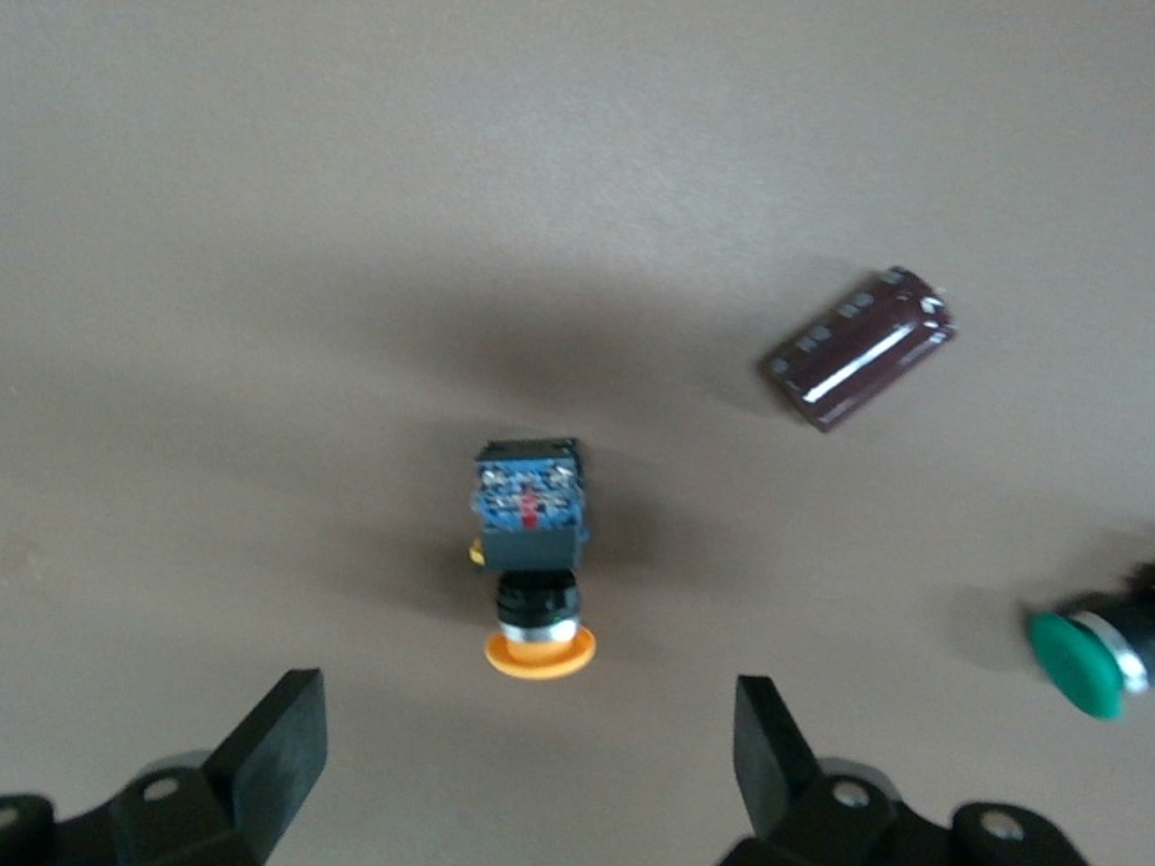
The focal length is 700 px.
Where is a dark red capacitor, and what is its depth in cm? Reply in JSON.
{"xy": [861, 349], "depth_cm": 21.5}
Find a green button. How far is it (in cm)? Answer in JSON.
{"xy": [1083, 659], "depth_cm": 23.9}
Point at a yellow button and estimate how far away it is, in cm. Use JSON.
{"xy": [533, 569], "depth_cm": 23.3}
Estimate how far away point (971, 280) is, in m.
0.232
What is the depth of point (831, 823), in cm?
9.8
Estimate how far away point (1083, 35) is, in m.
0.213
